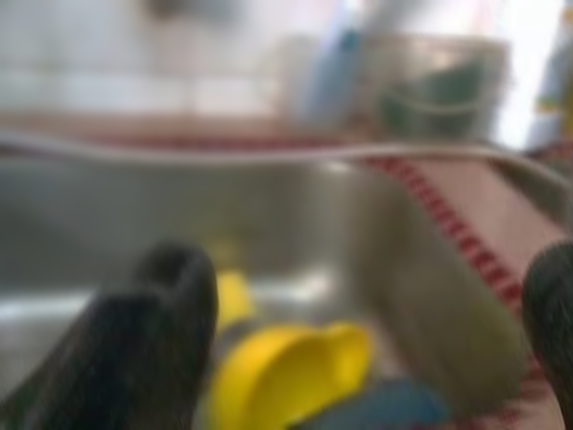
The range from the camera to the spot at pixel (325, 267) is 568 mm.
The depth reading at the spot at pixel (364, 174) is 529 mm.
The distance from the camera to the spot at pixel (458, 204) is 461 mm.
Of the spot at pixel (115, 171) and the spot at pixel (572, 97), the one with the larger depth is the spot at pixel (572, 97).
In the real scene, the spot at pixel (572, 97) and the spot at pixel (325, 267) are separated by 312 mm, point to point.
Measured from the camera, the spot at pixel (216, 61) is 574 mm away.
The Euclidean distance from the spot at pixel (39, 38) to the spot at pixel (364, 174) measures 295 mm.
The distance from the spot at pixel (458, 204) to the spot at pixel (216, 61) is 259 mm.
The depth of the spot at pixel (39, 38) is 537 mm.
